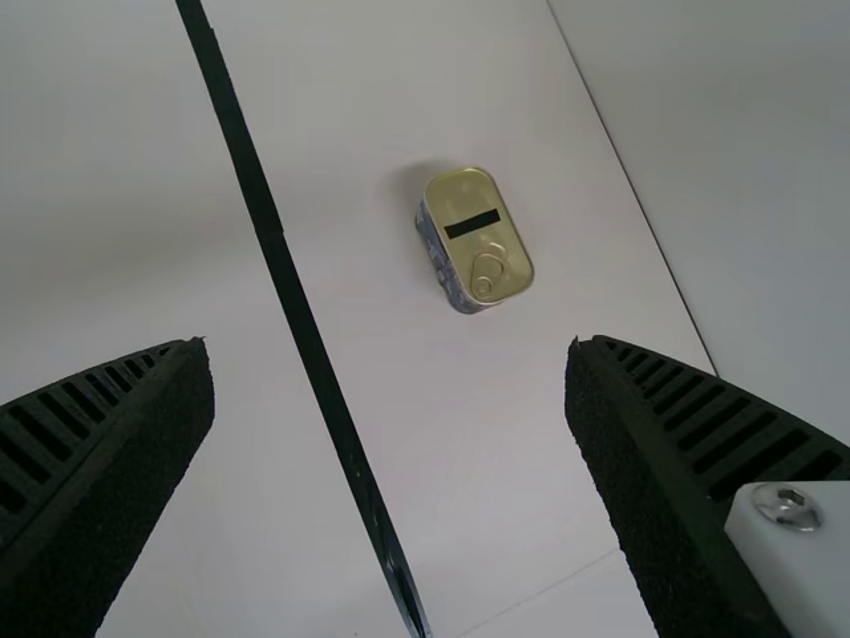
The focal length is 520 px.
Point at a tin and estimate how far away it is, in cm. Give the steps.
Position in the image: (476, 237)
Opposite edges: (441, 173), (499, 303)
Span in the image = sqrt((499 - 441)**2 + (303 - 173)**2) = 142 px
Physical span ~ 10.2 cm
Distance from the camera = focal length * physical span / span in the image = 520 * 10.2 / 142 = 37.4 cm
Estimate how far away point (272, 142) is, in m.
0.40
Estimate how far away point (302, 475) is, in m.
0.35
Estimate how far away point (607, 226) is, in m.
0.45
